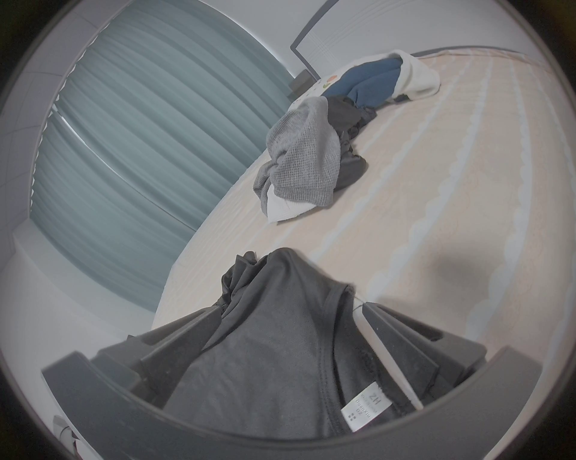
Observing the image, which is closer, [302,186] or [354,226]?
[354,226]

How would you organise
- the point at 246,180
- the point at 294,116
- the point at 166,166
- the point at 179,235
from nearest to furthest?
the point at 294,116 → the point at 246,180 → the point at 166,166 → the point at 179,235

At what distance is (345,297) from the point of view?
0.122 metres

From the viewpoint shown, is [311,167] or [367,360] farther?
[311,167]

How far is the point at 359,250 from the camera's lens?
0.473ft

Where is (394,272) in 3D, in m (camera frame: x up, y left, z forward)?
(-0.035, -0.087, 0.109)

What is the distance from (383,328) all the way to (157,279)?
2.299 m

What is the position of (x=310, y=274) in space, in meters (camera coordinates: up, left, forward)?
(-0.046, -0.023, 0.154)

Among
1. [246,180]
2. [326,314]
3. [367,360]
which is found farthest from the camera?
[246,180]

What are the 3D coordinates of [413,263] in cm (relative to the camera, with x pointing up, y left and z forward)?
(-2.7, -10.0, 10.1)

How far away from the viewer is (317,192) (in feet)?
0.622

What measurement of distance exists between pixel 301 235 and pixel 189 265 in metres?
0.668

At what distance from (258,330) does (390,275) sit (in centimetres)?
14.3

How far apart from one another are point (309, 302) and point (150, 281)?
7.690ft

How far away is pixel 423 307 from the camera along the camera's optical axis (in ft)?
0.263

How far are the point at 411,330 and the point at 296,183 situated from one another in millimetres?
182

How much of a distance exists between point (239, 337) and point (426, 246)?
0.715 ft

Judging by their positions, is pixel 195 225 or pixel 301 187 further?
pixel 195 225

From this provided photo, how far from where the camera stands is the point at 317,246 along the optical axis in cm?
18.6

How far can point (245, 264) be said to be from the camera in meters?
0.232

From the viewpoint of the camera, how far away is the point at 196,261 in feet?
1.949

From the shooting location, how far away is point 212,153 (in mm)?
1175

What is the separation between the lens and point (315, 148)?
0.178 m
